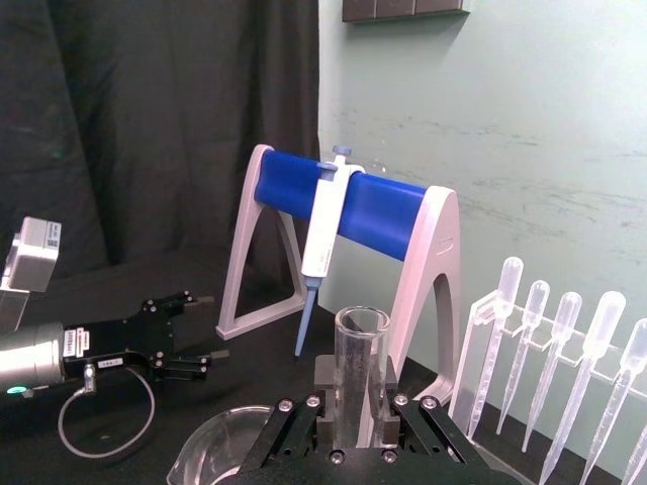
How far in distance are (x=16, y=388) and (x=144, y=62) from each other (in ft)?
1.89

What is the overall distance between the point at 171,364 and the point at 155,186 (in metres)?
0.49

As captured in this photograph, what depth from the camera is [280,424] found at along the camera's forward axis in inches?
4.92

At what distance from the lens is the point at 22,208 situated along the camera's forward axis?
0.65m

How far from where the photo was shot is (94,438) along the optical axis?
419 mm

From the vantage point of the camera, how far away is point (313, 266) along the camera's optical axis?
419 millimetres

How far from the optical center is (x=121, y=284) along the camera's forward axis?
27.95 inches

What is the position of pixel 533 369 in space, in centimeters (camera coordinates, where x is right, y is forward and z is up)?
(39.0, 73.4, -23.5)

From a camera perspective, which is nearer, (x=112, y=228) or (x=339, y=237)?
(x=112, y=228)

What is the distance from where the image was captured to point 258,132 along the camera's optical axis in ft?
2.85

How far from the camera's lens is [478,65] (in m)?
0.68

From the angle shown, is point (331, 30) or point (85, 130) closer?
point (85, 130)

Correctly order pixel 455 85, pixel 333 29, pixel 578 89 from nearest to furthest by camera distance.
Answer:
pixel 578 89 → pixel 455 85 → pixel 333 29

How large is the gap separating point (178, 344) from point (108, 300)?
18.3cm

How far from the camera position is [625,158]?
56.1 cm

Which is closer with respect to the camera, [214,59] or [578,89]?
[578,89]

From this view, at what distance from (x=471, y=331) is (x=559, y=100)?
45.9 centimetres

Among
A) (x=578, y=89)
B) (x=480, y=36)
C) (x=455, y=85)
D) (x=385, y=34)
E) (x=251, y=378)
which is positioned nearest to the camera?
(x=251, y=378)

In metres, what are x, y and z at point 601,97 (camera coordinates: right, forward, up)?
(0.398, 0.565, 0.209)

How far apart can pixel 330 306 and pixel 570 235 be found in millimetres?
648

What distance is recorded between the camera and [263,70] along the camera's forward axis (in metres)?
0.82

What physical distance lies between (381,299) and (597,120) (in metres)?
0.57

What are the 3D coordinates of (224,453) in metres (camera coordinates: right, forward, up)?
(-0.077, 0.311, -0.166)
